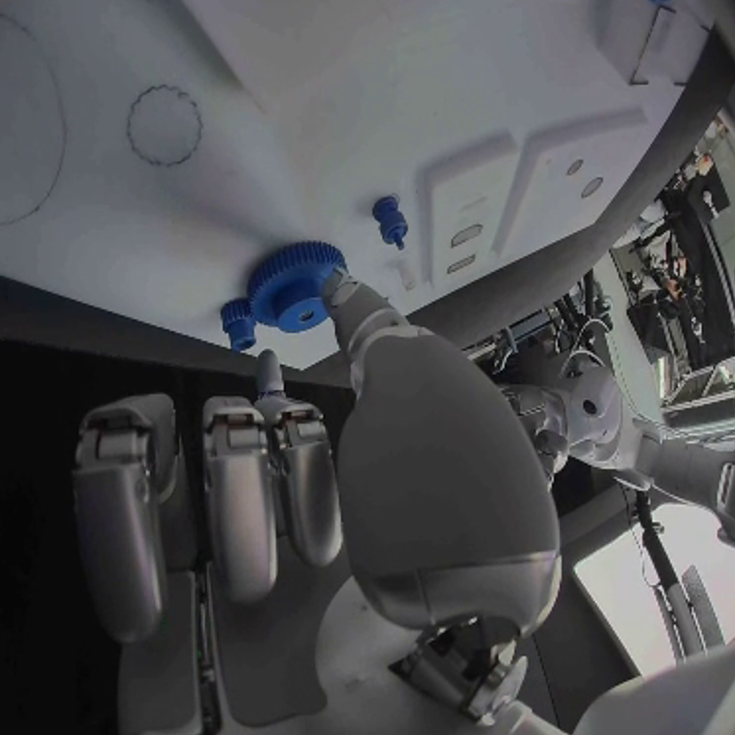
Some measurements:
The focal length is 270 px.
(1) At which pixel can you see a small blue peg, and how far away, in cm? If something is missing from the image, reply "missing".
Solution: (389, 213), 12 centimetres
(2) How far into the scene is the spot at pixel (233, 320), counting from the camera, in cm? A rough figure will do.
Solution: 14
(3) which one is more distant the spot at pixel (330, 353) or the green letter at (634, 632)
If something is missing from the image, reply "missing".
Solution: missing
